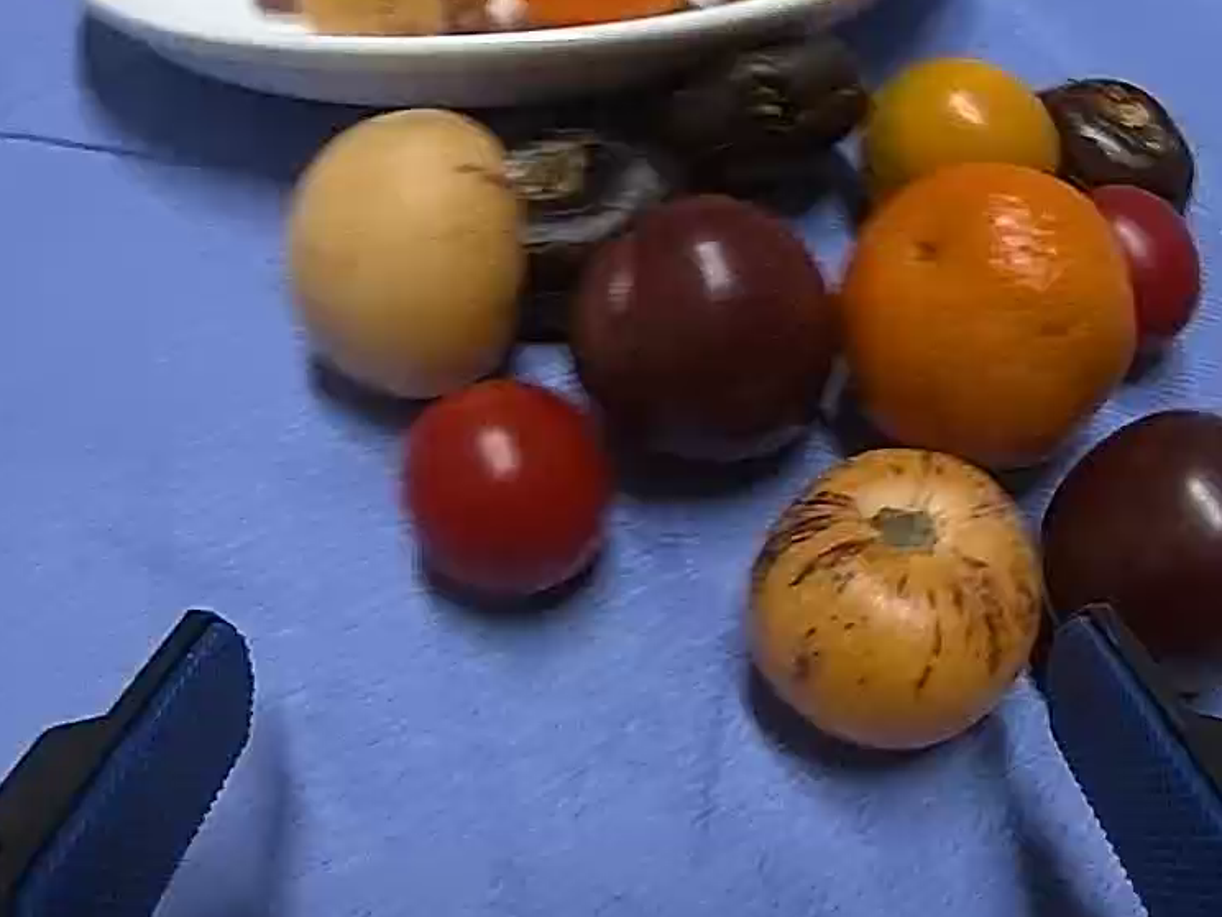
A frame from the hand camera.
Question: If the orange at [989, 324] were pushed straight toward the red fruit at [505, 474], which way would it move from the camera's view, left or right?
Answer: Left.

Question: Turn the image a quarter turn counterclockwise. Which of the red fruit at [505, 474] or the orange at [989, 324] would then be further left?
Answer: The orange.

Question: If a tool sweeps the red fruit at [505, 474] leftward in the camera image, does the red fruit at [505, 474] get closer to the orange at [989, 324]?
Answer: No.

